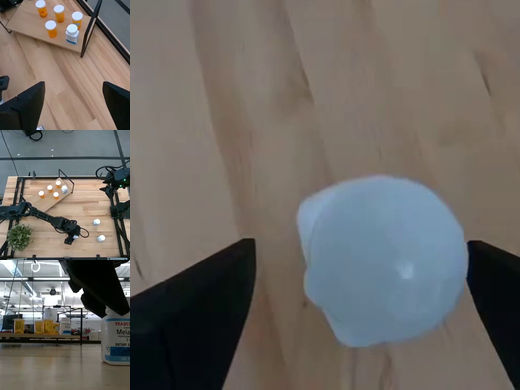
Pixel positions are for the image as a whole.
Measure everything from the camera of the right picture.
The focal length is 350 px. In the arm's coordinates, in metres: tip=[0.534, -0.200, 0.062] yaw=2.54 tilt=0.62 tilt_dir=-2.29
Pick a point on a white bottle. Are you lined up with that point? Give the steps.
White bottle: pixel (383, 258)
Where the gripper would land if lowered vertically: (368, 259)
Gap right in the picture ≈ -0.001 m
Gap up in the picture ≈ -0.003 m
Picture right, in the arm's axes = (cos(yaw), sin(yaw)) = (cos(2.54), sin(2.54)) = (-0.824, 0.566)
Picture up, in the arm's axes = (-sin(yaw), cos(yaw)) = (-0.566, -0.824)
Move = gap right * picture right + gap up * picture up = -0.001 * (-0.824, 0.566) + (-0.003) * (-0.566, -0.824) = (0.003, 0.002) m
New position = tip + move = (0.534, -0.200) + (0.003, 0.002) = (0.537, -0.198) m
Length of the move = sqrt(0.003^2 + 0.002^2) = 0.004 m
Lined up (within 0.02 m)? 0.004 < 0.02, so yes
